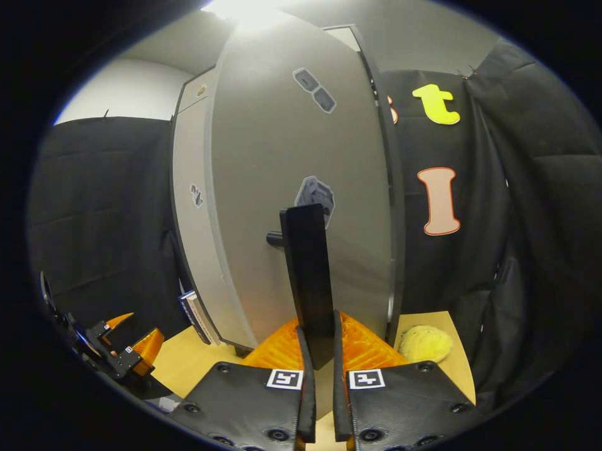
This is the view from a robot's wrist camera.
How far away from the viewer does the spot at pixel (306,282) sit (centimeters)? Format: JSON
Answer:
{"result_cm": 12.1}
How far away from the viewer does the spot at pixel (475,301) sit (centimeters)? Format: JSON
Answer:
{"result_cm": 56.3}
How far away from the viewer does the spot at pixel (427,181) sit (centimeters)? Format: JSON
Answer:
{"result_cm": 64.9}
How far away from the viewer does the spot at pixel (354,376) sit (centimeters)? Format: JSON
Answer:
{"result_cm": 6.2}
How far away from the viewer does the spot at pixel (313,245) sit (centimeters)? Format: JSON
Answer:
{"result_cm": 12.5}
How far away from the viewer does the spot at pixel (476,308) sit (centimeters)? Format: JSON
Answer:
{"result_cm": 55.1}
